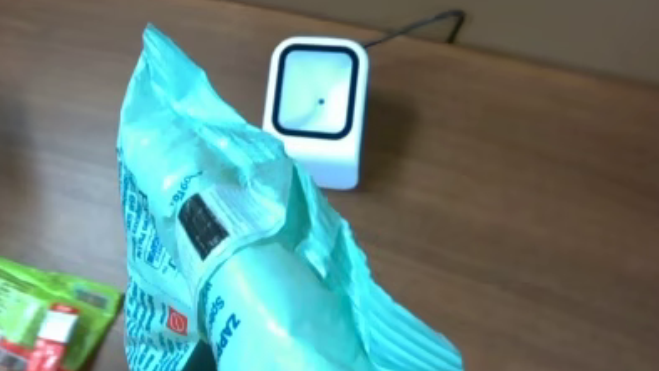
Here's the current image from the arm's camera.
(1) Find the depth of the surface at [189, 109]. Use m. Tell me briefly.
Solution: The depth is 0.099 m.
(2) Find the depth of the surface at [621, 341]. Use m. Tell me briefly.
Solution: The depth is 0.466 m.
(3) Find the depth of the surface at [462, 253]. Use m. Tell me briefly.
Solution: The depth is 0.500 m.
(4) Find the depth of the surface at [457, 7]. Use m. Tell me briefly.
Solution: The depth is 0.528 m.
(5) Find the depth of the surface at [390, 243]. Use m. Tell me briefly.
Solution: The depth is 0.507 m.
